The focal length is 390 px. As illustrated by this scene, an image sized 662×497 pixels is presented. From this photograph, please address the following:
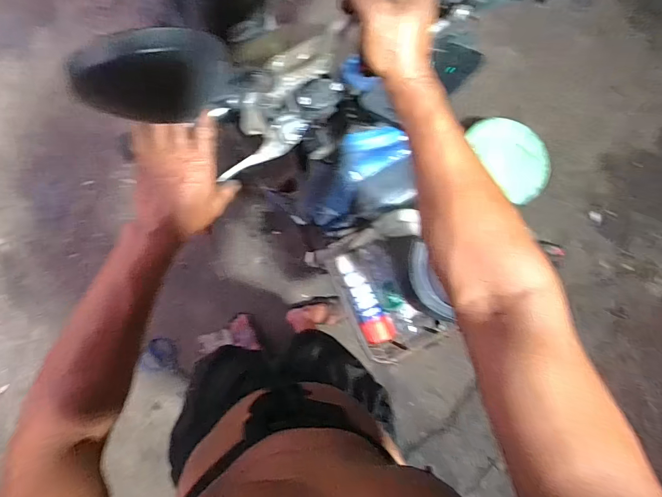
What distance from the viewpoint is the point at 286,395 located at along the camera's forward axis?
0.447m

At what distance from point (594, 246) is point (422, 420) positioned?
90.1 cm

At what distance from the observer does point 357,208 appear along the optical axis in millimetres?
690

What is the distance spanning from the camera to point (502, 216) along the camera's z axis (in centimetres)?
33.3

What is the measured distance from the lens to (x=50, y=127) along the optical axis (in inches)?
51.79

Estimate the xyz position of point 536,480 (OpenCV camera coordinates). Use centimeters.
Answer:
(13.0, 14.8, 26.2)

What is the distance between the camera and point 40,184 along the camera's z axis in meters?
1.301

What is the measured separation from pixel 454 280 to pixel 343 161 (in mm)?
345

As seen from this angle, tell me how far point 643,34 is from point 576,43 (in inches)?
7.98

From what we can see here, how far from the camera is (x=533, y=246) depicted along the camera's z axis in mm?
324

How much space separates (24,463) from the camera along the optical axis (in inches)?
11.06

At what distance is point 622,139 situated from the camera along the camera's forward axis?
158.2cm

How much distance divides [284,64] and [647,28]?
1739 mm

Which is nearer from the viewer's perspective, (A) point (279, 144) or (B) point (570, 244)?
(A) point (279, 144)

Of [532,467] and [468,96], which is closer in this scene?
[532,467]

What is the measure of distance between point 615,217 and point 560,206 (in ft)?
0.592

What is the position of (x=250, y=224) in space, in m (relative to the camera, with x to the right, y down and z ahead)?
(-0.300, -0.089, 1.428)

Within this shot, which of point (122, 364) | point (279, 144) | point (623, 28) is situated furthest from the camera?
point (623, 28)

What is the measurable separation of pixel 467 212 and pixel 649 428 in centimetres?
163.9

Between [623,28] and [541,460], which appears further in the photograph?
[623,28]

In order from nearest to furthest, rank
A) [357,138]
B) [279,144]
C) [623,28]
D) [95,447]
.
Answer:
[95,447] < [279,144] < [357,138] < [623,28]

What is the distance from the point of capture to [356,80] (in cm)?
54.4

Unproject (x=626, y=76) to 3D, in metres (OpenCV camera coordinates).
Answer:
(1.082, -0.633, 1.535)
